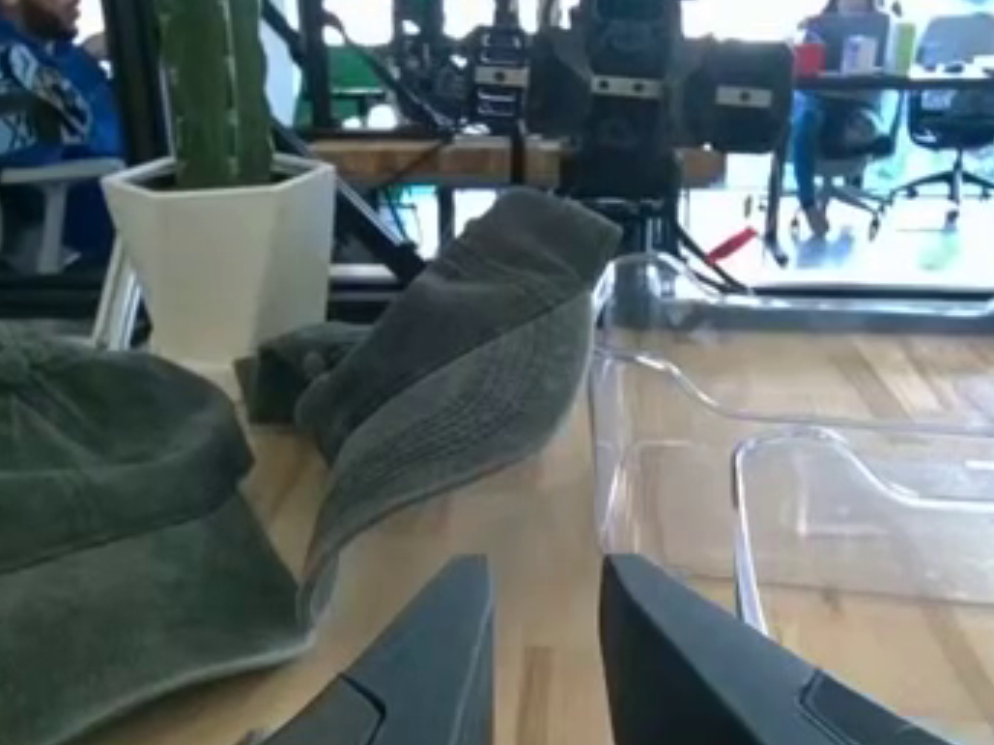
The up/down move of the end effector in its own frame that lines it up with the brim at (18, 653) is 13.4 centimeters down.
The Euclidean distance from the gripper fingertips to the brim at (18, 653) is 30.0 centimeters.
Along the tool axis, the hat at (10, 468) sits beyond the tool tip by 27.5 centimeters.
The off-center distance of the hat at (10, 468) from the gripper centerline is 20.9 centimeters left.
